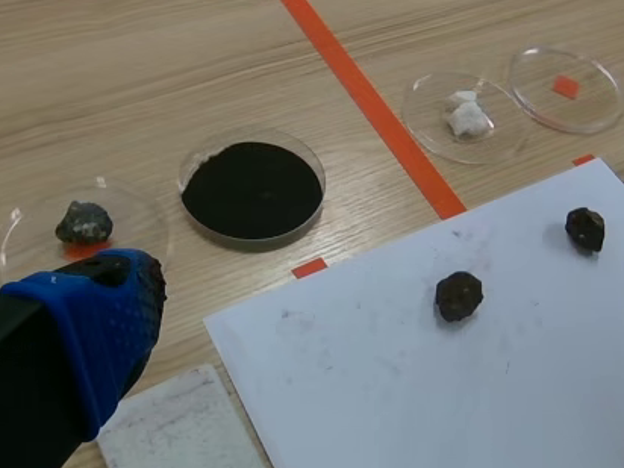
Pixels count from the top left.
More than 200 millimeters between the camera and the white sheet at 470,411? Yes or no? Yes
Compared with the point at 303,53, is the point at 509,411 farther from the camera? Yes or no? No
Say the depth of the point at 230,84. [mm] 430 millimeters
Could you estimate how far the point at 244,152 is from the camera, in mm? 389 millimeters
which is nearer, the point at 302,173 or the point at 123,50 The point at 302,173
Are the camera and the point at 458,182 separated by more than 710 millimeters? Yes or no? No
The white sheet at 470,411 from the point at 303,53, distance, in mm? 288 millimeters
